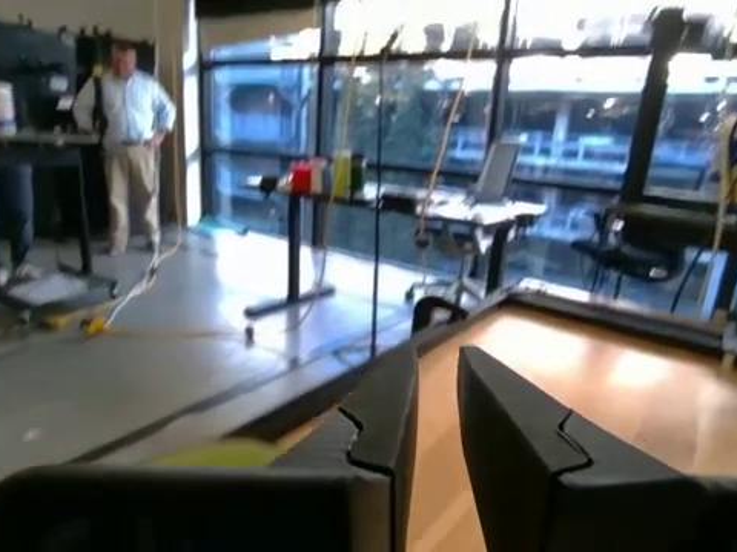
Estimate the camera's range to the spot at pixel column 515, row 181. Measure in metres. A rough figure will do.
3.08

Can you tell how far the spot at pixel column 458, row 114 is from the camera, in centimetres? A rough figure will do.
308

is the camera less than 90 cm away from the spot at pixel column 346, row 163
no

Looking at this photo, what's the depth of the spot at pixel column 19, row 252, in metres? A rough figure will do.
2.63

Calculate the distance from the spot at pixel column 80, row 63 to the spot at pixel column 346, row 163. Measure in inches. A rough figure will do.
58

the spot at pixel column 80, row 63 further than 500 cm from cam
no

